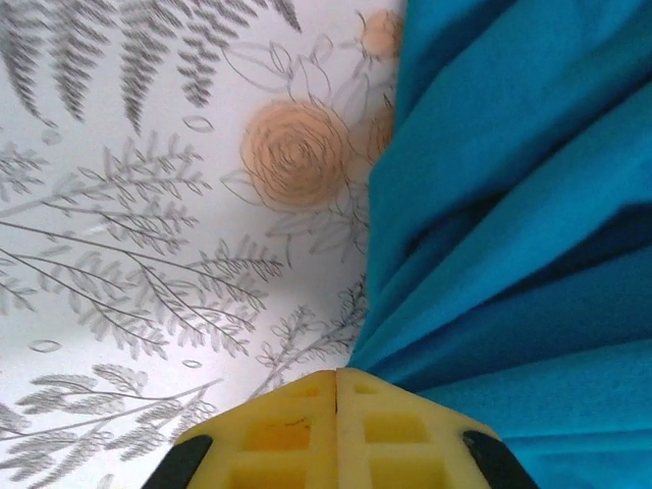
| distance from camera to pixel (x=245, y=22) | 139 millimeters. |
| pixel (x=136, y=441) depth (from camera) | 137 millimeters. |
| pixel (x=237, y=312) camera range | 143 millimeters. |
| pixel (x=569, y=94) distance from lens | 127 millimeters. |
| pixel (x=338, y=144) to pixel (x=256, y=101) straight line | 33 millimeters. |
| pixel (x=338, y=144) z-depth | 148 millimeters. |
| distance from camera to pixel (x=193, y=139) | 137 millimeters. |
| pixel (x=256, y=101) depth value | 141 millimeters. |
